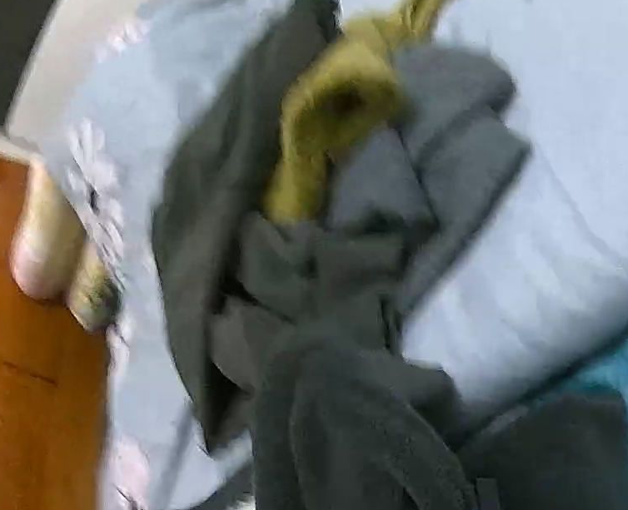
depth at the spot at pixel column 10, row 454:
86.0 centimetres.
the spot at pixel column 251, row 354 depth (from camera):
30.1 centimetres.
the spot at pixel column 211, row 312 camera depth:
33.9 centimetres.
